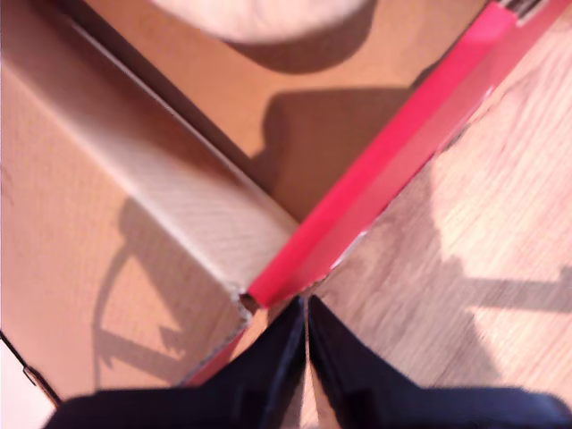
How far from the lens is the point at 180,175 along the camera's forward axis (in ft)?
0.42

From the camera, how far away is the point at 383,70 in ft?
0.65

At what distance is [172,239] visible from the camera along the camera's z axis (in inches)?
3.94

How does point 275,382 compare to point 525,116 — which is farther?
point 525,116

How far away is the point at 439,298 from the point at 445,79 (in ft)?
0.45

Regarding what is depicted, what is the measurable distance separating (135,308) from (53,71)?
0.08 m

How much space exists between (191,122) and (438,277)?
15.4 cm

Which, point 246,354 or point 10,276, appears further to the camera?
point 10,276

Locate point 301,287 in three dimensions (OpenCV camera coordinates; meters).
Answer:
(0.002, 0.018, 0.114)

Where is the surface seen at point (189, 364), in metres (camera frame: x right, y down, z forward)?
(-0.030, 0.040, 0.114)

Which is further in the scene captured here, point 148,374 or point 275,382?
point 148,374

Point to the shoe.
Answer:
(258, 18)

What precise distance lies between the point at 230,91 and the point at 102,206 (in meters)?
0.13

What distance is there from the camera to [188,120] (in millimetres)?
227

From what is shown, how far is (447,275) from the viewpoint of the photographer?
0.19 m

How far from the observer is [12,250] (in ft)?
0.54

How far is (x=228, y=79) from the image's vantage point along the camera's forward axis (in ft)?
0.72

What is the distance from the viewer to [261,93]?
0.21 m
